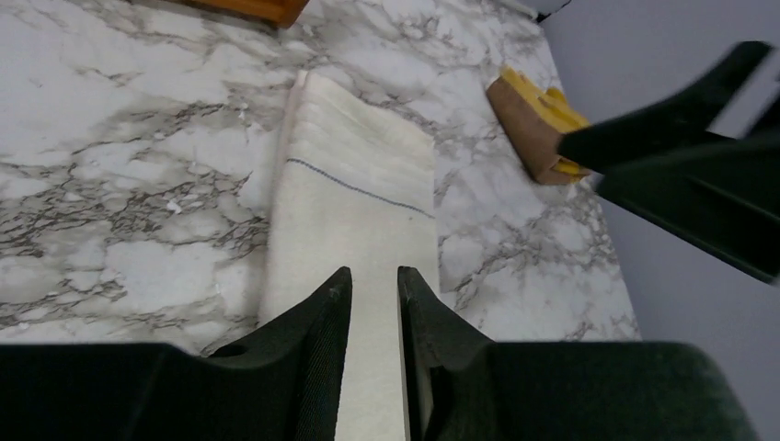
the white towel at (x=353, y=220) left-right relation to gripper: Left.
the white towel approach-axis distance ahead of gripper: 0.119 meters.
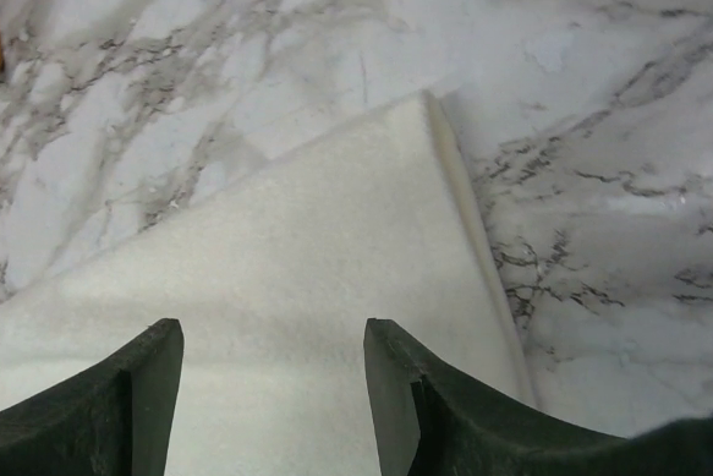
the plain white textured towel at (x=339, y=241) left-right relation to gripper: Right.
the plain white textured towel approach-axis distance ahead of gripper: 0.064 meters.
